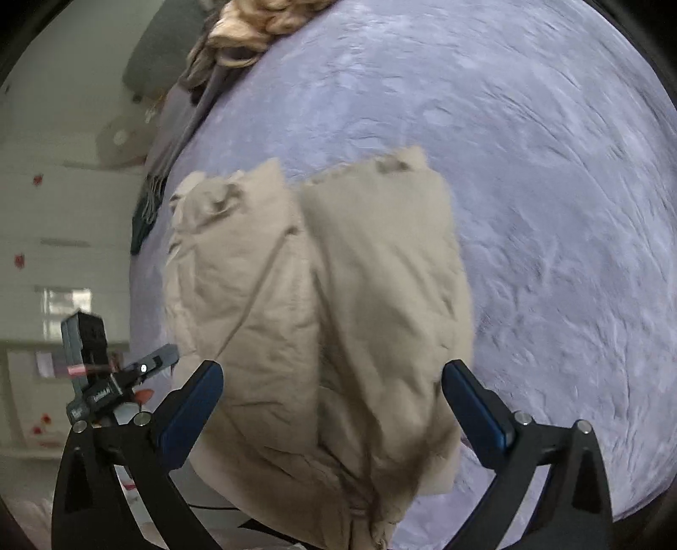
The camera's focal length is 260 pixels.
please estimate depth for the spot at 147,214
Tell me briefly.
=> Close to 72.9 cm.
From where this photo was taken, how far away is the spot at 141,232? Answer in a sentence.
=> It's about 78.4 cm away.
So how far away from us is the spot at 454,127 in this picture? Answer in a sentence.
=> It's 14.0 cm away.
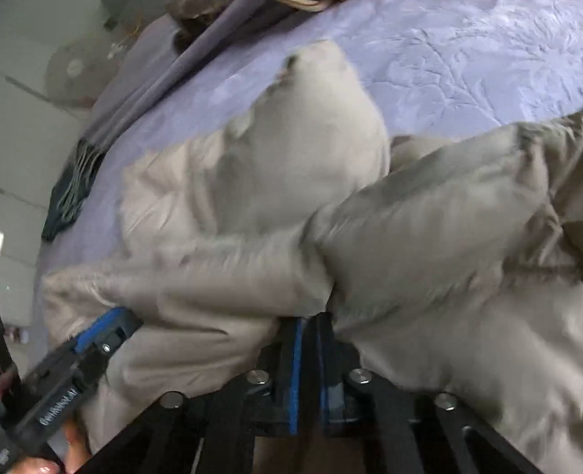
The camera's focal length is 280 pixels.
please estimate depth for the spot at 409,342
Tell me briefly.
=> Close to 8.9 cm.
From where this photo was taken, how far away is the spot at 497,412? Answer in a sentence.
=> It's about 5.7 cm away.
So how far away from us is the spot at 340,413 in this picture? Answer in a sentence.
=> It's 6.2 cm away.
